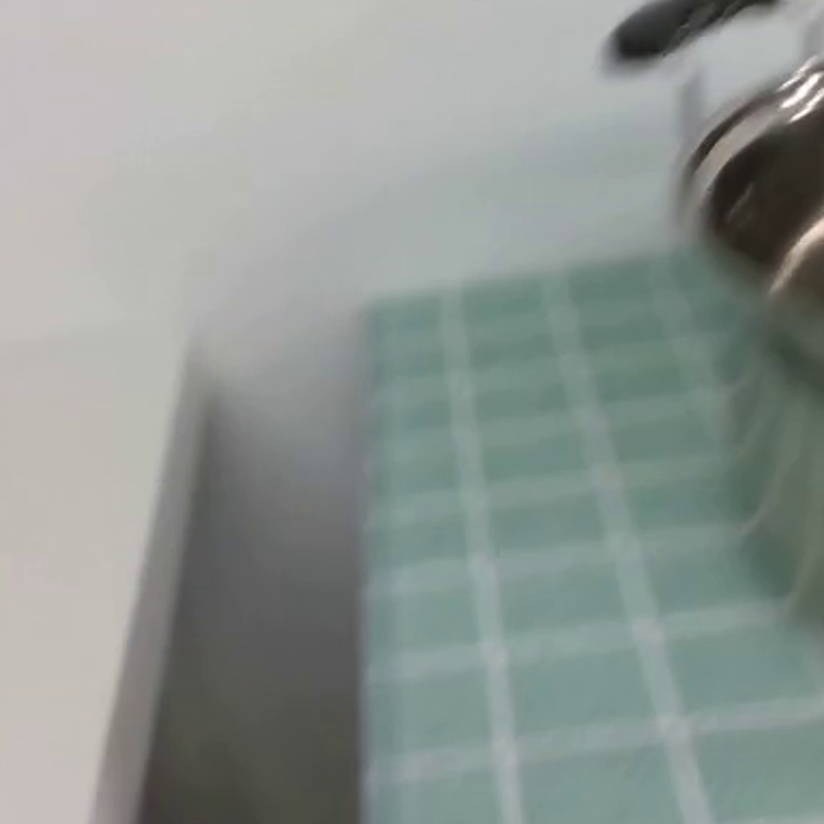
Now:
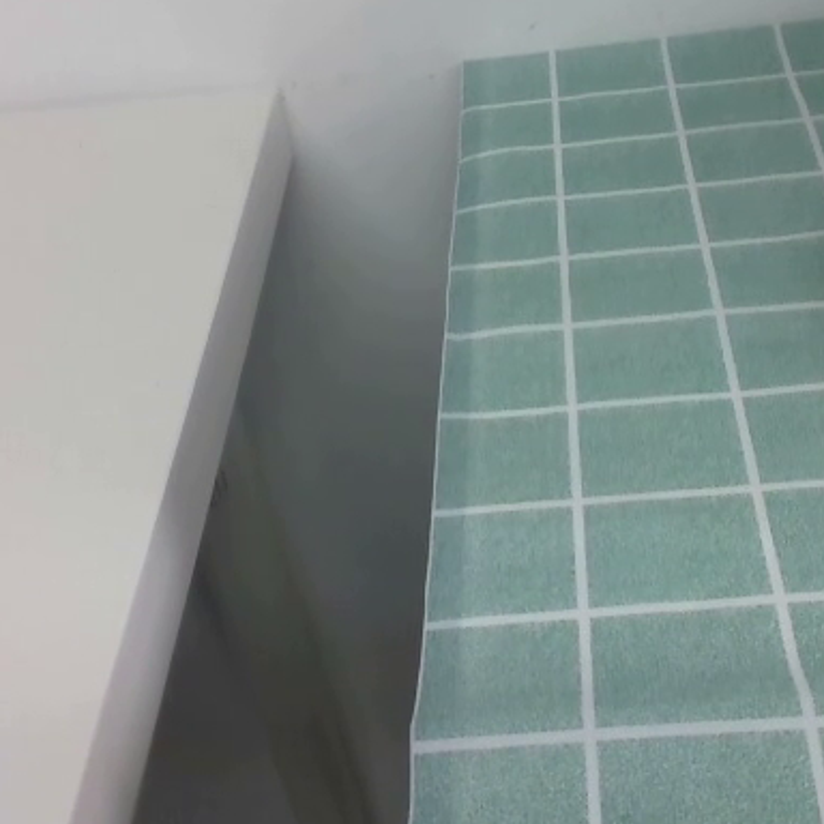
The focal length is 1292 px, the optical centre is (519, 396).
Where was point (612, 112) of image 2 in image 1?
[510, 346]
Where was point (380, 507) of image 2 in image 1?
[312, 723]
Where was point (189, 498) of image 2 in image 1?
[123, 776]
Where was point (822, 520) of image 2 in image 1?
[733, 762]
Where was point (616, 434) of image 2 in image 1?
[535, 684]
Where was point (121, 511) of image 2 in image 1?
[55, 801]
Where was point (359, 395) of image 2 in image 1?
[284, 616]
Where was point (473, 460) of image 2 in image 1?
[399, 722]
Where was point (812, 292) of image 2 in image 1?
[707, 523]
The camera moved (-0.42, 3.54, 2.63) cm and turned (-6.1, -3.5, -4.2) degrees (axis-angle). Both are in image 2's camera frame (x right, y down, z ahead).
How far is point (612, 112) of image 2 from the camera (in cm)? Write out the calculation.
Same point in image 1: (510, 346)
Lens distortion: small
Corrected for the turn = (510, 346) rotated by (6.1, 3.5, 4.2) degrees = (598, 209)
Parallax in y = 209 − 112 = 97 px
Pixels from centre = 209 − 396 = -187 px
Depth = (focal length × move down − pixels from centre × move ahead) / parallax = (1292 × 3.54 − (-187) × 2.63) / 97 = (4573.68 − (-491.81)) / 97 = 5065.49 / 97 = 52.2 cm
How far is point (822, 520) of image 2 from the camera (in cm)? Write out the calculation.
Same point in image 1: (733, 762)
Lens distortion: small
Corrected for the turn = (733, 762) rotated by (6.1, 3.5, 4.2) degrees = (786, 638)
Parallax in y = 638 − 520 = 118 px
Pixels from centre = 638 − 396 = 242 px
Depth = (focal length × move down − pixels from centre × move ahead) / parallax = (1292 × 3.54 − 242 × 2.63) / 118 = (4573.68 − 636.46) / 118 = 3937.22 / 118 = 33.4 cm
